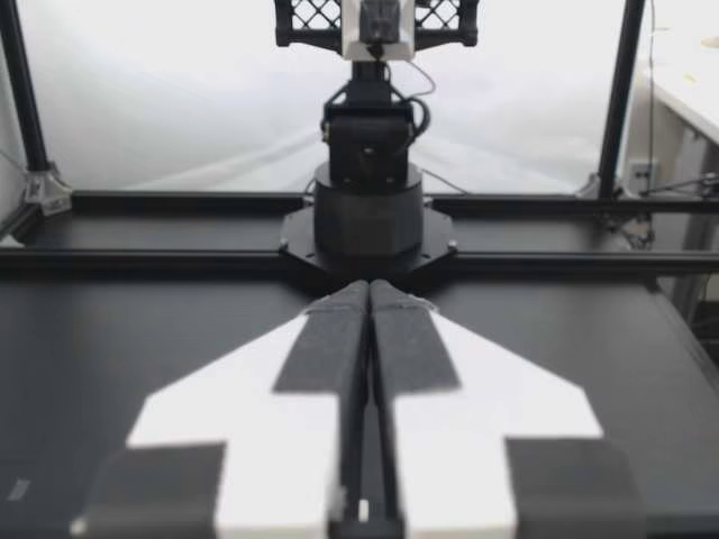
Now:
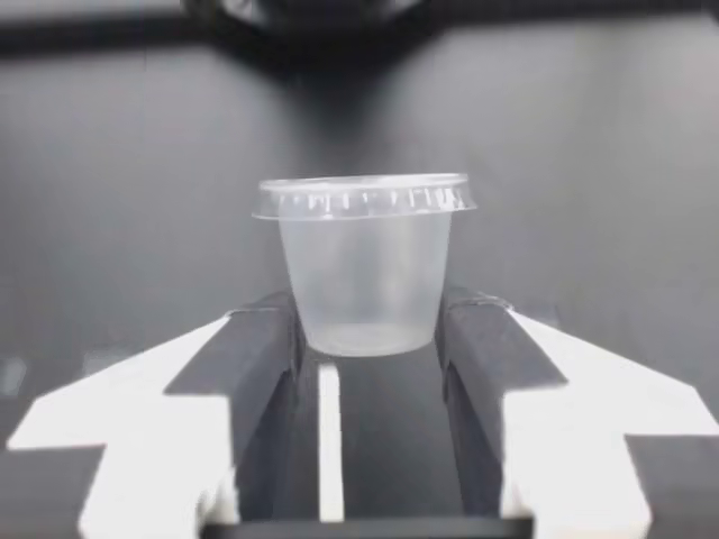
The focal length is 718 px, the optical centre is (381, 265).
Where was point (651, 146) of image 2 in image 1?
[592, 369]
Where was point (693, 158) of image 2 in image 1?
[621, 379]
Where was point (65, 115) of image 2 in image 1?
[180, 317]
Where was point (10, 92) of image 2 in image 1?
[140, 299]
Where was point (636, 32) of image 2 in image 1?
[589, 289]
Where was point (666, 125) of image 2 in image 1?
[605, 355]
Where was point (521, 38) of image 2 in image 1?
[507, 288]
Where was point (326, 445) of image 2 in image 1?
out of view
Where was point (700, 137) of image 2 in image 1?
[627, 365]
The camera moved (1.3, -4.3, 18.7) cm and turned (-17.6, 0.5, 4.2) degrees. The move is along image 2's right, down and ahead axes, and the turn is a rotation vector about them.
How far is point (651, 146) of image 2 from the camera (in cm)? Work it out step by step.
Match in image 1: (592, 369)
Lens distortion: small
Without the rotation = (592, 369) rotated by (17.6, -0.5, -4.2) degrees = (585, 131)
Disparity in x = 585 - 651 = -66 px
Pixels from centre = 585 - 381 = 204 px
Depth = (focal length * move right - pixels from centre * move ahead) / disparity = (718 * 1.3 - 204 * 18.7) / (-66) = (933.4 - 3814.8) / (-66) = -2881.4 / (-66) = 43.7 cm
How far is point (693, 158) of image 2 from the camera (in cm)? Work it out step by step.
Match in image 1: (621, 379)
Lens distortion: small
Without the rotation = (621, 379) rotated by (17.6, -0.5, -4.2) degrees = (614, 139)
Disparity in x = 614 - 693 = -79 px
Pixels from centre = 614 - 381 = 233 px
Depth = (focal length * move right - pixels from centre * move ahead) / disparity = (718 * 1.3 - 233 * 18.7) / (-79) = (933.4 - 4357.1) / (-79) = -3423.7 / (-79) = 43.3 cm
